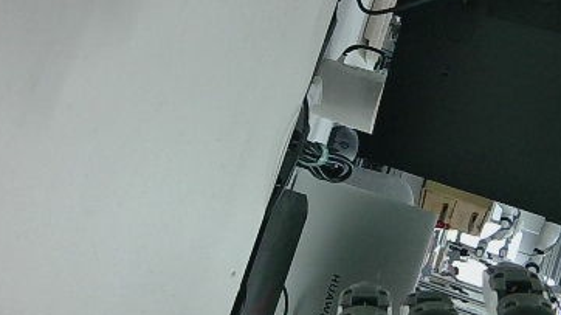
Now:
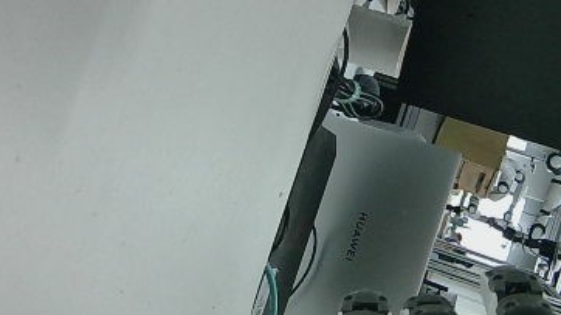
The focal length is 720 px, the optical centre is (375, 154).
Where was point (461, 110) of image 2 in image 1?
[438, 172]
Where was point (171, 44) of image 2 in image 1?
[79, 149]
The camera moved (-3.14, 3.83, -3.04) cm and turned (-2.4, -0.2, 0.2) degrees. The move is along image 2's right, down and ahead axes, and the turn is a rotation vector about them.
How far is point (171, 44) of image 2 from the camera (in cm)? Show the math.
Same point in image 1: (79, 149)
Lens distortion: small
Corrected for the turn = (79, 149) rotated by (2.4, 0.2, -0.2) degrees = (82, 120)
Disparity in x = 82 - 171 = -89 px
Pixels from centre = 82 - 375 = -293 px
Depth = (focal length * move right - pixels from centre * move ahead) / disparity = (720 * (-3.14) - (-293) * (-3.04)) / (-89) = (-2260.8 - 890.72) / (-89) = -3151.52 / (-89) = 35.4 cm
